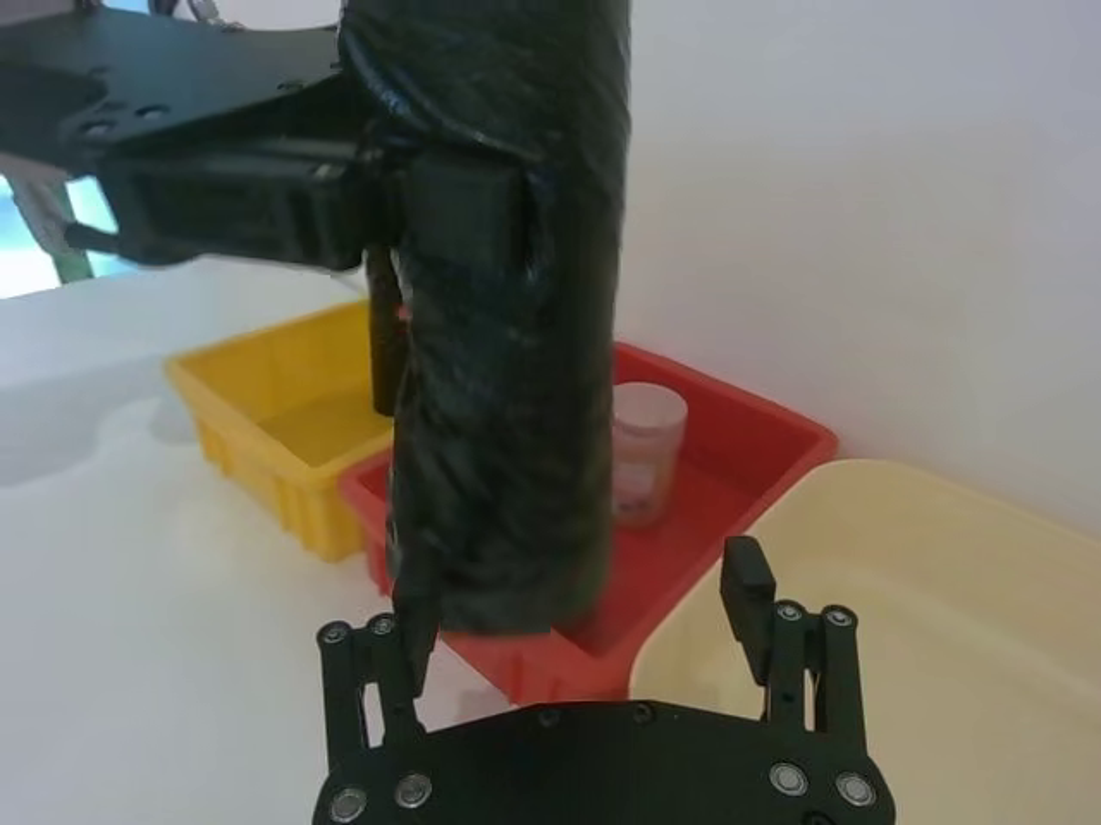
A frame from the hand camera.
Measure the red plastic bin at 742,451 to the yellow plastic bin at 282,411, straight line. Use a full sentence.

distance from the red plastic bin at 742,451 to the yellow plastic bin at 282,411 is roughly 334 millimeters

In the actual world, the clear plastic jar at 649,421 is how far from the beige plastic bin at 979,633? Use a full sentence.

Between the clear plastic jar at 649,421 and the beige plastic bin at 979,633, the distance is 213 millimeters.

